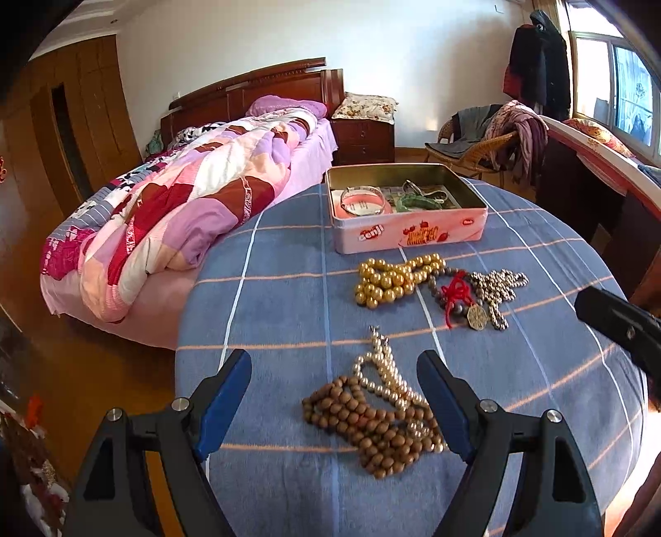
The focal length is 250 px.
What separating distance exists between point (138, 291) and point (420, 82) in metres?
2.61

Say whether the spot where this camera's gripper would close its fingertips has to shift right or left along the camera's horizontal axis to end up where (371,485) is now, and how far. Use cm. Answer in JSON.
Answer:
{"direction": "right", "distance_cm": 2.4}

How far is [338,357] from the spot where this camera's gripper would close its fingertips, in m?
0.07

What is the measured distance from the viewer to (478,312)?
0.21 m

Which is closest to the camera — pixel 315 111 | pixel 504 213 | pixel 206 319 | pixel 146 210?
pixel 206 319

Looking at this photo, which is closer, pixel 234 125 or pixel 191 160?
pixel 191 160

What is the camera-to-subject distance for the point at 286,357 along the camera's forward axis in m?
0.20

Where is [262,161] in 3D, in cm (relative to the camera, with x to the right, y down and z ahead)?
(-23.8, -41.2, 75.7)

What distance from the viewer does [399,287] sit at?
8.97 inches

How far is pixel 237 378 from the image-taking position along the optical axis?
3.66 inches

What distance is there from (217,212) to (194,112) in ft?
7.95

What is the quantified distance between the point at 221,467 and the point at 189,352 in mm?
111

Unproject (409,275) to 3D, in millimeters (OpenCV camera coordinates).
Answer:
(72, -9, 232)

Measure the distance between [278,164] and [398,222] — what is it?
0.73 meters

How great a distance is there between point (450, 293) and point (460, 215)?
11.7cm

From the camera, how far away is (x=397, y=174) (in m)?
0.37

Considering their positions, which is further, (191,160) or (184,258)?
(191,160)

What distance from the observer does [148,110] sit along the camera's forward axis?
1.94m

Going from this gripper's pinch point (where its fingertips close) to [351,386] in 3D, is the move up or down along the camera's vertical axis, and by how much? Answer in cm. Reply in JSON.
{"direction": "down", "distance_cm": 3.9}

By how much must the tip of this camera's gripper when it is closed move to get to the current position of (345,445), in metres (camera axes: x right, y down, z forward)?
(0.008, 0.071, 0.013)

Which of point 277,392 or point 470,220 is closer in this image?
point 277,392

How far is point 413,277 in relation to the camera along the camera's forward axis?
235 millimetres

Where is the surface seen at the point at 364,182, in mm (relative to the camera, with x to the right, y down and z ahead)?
(51, -163, 382)

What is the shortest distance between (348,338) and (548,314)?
21.2 cm

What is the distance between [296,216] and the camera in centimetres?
34.7

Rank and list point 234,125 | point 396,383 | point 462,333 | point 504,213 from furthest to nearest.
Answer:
point 234,125 > point 504,213 > point 462,333 > point 396,383

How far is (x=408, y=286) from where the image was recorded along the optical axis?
0.23m
